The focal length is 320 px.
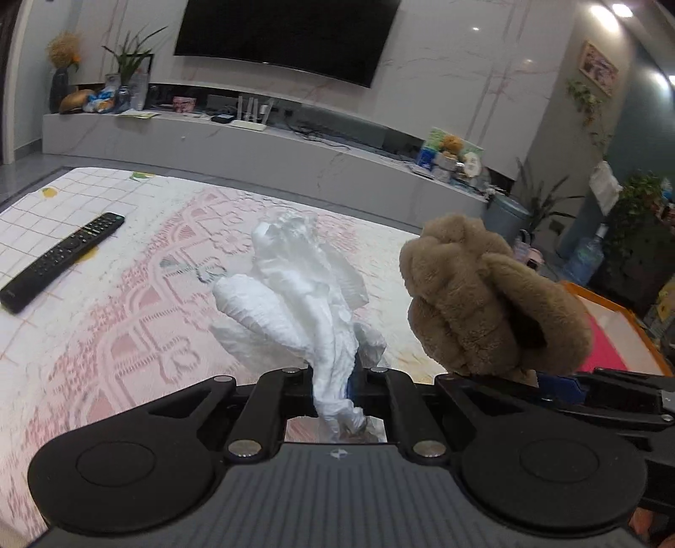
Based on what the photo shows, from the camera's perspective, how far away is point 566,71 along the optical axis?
1343 mm

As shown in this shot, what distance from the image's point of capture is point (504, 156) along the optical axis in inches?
69.01

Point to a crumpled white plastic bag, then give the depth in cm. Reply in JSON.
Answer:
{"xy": [295, 291], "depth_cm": 11.8}

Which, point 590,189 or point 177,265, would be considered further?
point 590,189

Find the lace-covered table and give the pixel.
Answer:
(127, 337)

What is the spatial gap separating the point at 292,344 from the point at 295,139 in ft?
5.282

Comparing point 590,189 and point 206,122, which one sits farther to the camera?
point 590,189

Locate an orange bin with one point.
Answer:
[612, 312]

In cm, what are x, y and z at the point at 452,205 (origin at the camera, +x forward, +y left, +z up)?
(171.6, -65.2, 44.7)

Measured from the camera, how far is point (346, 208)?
1720 millimetres

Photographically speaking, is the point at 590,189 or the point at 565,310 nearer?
the point at 565,310

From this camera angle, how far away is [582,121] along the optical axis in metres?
1.534

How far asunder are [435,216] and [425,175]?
9.78 inches

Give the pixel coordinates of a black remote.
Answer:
(59, 261)

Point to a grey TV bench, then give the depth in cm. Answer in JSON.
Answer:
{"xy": [253, 148], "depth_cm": 150.9}

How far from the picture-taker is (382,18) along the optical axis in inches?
47.83

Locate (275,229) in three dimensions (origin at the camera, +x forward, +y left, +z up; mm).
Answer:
(130, 27, 22)

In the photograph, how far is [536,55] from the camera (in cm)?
131.5

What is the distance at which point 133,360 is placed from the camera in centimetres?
23.0

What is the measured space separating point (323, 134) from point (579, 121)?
184.1 cm

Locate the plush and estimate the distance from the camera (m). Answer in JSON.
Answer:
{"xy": [485, 308], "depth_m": 0.131}

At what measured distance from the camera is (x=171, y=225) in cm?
41.0

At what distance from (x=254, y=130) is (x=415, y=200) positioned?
3.130ft
